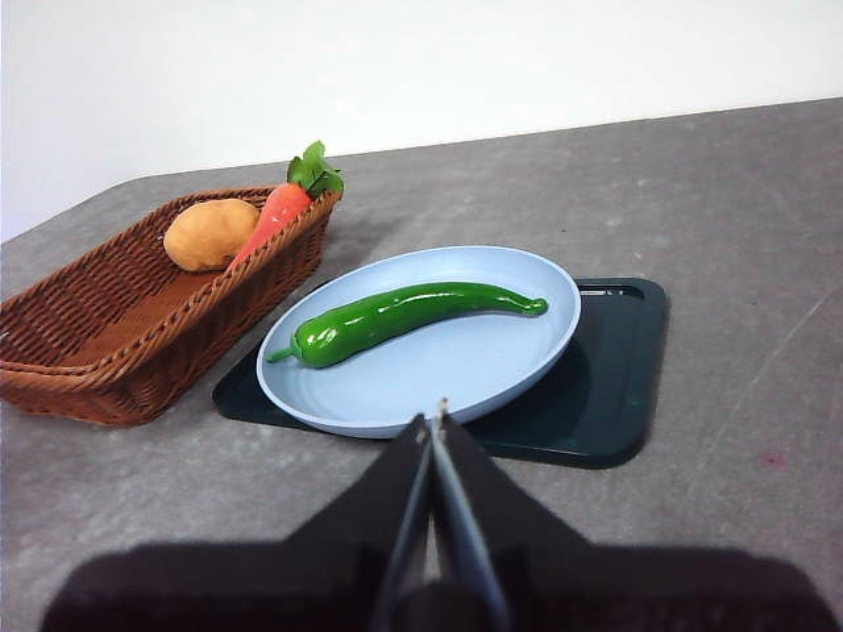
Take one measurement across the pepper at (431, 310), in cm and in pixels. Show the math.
Real size: about 14.6 cm
Opposite edges: (290, 344), (511, 291)
Apparent size = sqrt((511 - 290)^2 + (344 - 291)^2) = 227 px
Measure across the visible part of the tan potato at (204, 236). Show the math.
Real size: about 7.8 cm
Opposite edges: (181, 268), (234, 198)
Apparent size = sqrt((234 - 181)^2 + (268 - 198)^2) = 88 px
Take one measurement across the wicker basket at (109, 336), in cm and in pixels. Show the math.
Real size: about 27.4 cm
Opposite edges: (9, 402), (335, 203)
Apparent size = sqrt((335 - 9)^2 + (402 - 203)^2) = 382 px
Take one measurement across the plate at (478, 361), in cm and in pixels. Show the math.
Real size: about 19.1 cm
Opposite edges: (257, 373), (580, 309)
Apparent size = sqrt((580 - 257)^2 + (373 - 309)^2) = 329 px
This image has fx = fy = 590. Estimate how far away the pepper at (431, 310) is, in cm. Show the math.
Depth = focal length * real size / apparent size = 590 * 14.6 / 227 = 37.9 cm
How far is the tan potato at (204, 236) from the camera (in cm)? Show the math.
Depth = focal length * real size / apparent size = 590 * 7.8 / 88 = 52.3 cm
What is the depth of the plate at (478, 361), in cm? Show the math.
Depth = focal length * real size / apparent size = 590 * 19.1 / 329 = 34.3 cm
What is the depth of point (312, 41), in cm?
76.1
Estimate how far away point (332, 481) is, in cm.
30.9
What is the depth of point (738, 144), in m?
0.57
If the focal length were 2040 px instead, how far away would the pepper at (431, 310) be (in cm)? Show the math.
Depth = focal length * real size / apparent size = 2040 * 14.6 / 227 = 131.2 cm
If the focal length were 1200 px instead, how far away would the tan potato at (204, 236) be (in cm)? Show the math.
Depth = focal length * real size / apparent size = 1200 * 7.8 / 88 = 106.4 cm
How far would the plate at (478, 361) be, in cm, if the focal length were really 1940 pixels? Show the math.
Depth = focal length * real size / apparent size = 1940 * 19.1 / 329 = 112.6 cm
